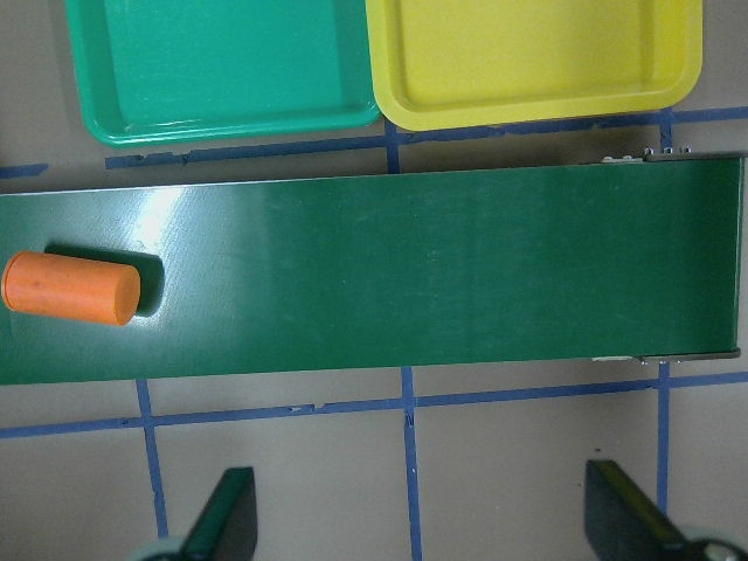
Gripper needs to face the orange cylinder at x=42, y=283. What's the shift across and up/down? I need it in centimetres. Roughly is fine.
26cm left and 3cm up in the gripper frame.
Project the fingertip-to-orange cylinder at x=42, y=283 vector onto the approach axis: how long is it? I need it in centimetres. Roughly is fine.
I'd say 24cm.
